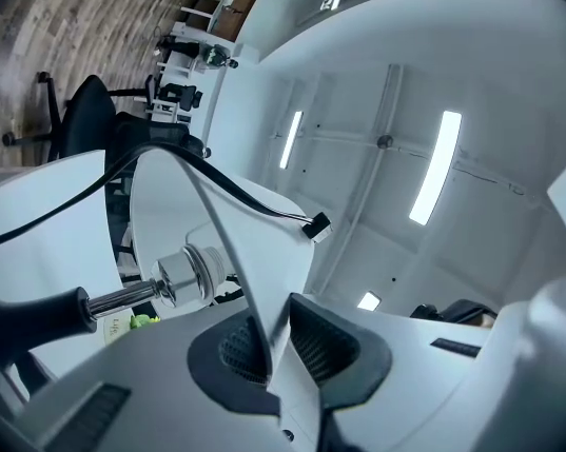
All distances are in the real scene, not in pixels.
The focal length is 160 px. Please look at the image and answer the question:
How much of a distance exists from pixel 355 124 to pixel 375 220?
1.751 m

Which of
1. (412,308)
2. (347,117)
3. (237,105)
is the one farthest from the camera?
(237,105)

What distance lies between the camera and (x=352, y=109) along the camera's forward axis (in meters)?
2.395

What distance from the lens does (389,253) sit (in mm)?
2182

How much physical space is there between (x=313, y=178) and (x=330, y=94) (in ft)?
6.417

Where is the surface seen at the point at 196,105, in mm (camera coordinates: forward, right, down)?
(2209, -1571, -2137)

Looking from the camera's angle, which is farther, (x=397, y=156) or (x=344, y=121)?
(x=344, y=121)

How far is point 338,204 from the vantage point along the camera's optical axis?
2.756 m

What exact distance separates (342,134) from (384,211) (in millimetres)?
1634

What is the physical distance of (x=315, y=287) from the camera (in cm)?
316.6

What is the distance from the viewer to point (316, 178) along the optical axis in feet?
10.313

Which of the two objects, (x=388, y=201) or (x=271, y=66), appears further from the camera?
(x=271, y=66)

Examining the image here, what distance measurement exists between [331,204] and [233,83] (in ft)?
11.267

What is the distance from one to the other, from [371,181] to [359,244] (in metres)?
1.071

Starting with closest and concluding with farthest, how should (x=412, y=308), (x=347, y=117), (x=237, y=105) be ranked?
(x=412, y=308) → (x=347, y=117) → (x=237, y=105)

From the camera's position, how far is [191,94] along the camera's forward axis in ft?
6.751

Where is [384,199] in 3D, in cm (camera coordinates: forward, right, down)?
(221.5, 158.2, -39.6)

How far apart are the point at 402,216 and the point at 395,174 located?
25.49 inches

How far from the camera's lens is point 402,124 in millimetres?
1830

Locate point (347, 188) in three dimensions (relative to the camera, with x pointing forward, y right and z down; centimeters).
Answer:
(261.4, 112.6, -65.6)

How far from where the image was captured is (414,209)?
1.317 m

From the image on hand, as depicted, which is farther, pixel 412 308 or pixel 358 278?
pixel 358 278

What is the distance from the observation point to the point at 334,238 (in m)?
2.797
